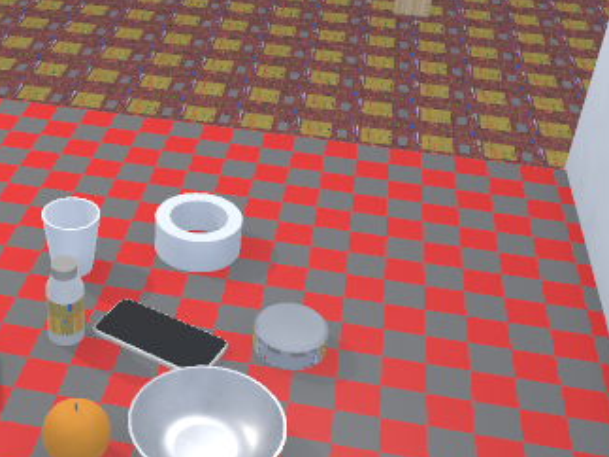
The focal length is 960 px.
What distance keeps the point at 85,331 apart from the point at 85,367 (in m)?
0.061

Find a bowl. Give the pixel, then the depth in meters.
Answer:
(206, 425), 1.010 meters

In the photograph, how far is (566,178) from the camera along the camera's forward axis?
1527 millimetres

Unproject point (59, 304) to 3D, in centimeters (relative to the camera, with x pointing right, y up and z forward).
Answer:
(-27.4, -8.7, 105.3)

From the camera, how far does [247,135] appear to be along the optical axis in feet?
5.052

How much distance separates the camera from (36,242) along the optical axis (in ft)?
4.074

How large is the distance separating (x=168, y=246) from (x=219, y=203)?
10.2 cm

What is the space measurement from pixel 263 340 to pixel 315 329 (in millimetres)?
63

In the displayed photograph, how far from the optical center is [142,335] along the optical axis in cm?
110.6

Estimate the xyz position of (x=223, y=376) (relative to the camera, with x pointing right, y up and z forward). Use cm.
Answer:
(-8.7, -15.8, 102.9)

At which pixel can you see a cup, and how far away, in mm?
(72, 238), 1145 mm

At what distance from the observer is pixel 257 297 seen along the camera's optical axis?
1203mm

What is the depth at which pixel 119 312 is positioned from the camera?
1134 mm

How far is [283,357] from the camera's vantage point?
108.7cm

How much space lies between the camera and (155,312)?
1.142 metres
